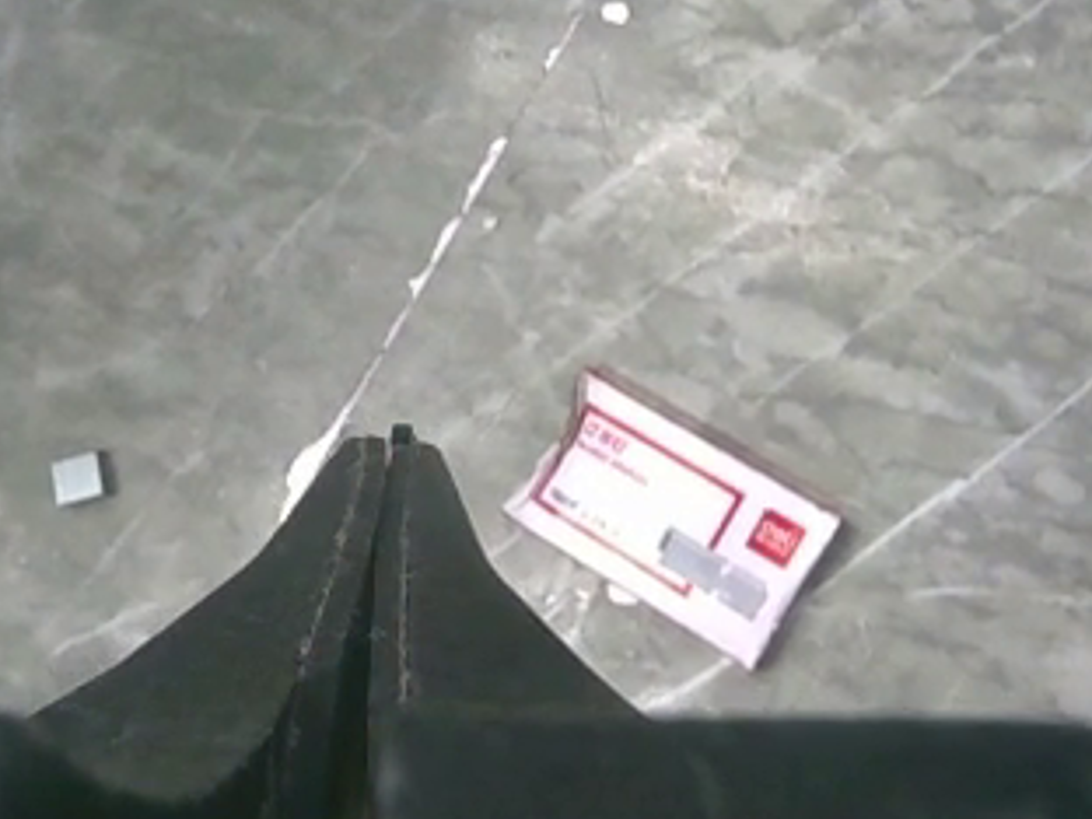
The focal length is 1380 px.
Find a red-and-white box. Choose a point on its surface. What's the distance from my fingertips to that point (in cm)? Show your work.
Where the fingertips would meet: at (389, 468), depth: about 14.9 cm
Red-and-white box: at (642, 495), depth: about 31.3 cm
Forward = object depth - fingertip depth = 31.3 - 14.9 = 16.4 cm
Right of the fingertips: about 5.1 cm
Down from the fingertips: about 2.6 cm
Total distance = sqrt(forward^2 + right^2 + down^2) = sqrt(16.4^2 + 5.1^2 + 2.6^2) = 17.4 cm
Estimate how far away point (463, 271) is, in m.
0.349
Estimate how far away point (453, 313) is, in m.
0.348
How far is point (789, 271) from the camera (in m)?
0.320
